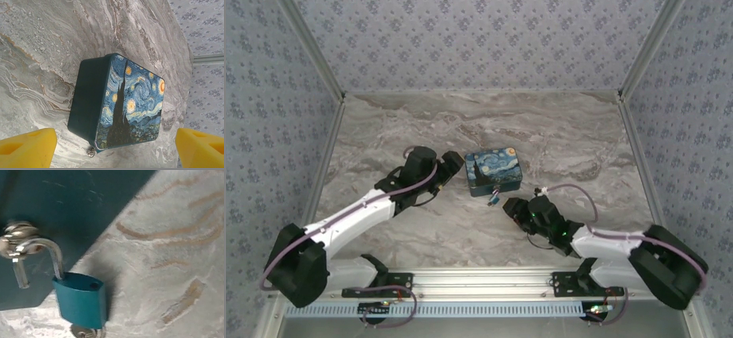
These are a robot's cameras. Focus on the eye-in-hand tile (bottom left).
Let me know whether the padlock seen at 79,300 is farther from the camera than 11 inches. (yes/no)
No.
Need depth of the surface at 104,264 from the camera. Measure in inches. Just the number.
6.1
I'd like the distance from the camera to the surface at 154,336. Measure in inches. Just the number.
5.1
Tell me the distance from the camera to the surface at 183,220. Measure in inches. Just the number.
4.7
